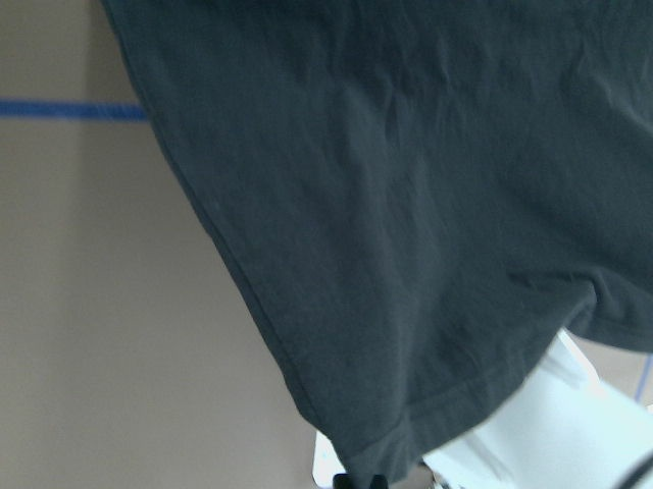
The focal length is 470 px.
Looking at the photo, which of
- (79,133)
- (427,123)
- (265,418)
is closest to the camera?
(79,133)

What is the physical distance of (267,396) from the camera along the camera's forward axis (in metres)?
0.417

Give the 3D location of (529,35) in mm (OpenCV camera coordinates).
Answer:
(146, -153, 341)

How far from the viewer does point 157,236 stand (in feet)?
1.080

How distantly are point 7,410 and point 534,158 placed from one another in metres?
0.412

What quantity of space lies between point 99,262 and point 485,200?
265mm

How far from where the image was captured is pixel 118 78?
28.7cm

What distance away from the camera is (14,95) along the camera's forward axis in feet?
0.882

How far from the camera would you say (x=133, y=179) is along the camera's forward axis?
309mm

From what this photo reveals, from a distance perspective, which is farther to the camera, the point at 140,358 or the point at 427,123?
the point at 140,358

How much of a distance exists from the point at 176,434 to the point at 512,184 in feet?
1.082

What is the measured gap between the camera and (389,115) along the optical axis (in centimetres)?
30.2

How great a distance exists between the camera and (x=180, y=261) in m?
0.342

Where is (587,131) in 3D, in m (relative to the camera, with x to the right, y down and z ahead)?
(0.195, -0.086, 0.354)

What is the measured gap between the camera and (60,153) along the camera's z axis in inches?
11.32

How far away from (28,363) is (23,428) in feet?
0.177

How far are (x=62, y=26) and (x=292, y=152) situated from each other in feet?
0.486

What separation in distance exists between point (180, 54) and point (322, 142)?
95mm

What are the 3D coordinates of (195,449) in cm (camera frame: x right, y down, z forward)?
(-11.2, 17.3, 40.6)

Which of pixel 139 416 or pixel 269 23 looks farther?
pixel 139 416

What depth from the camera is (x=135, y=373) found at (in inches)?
14.11

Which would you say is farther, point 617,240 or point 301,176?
point 617,240

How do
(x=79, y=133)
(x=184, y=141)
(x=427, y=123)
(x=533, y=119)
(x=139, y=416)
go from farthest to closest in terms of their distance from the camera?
(x=139, y=416)
(x=533, y=119)
(x=427, y=123)
(x=79, y=133)
(x=184, y=141)
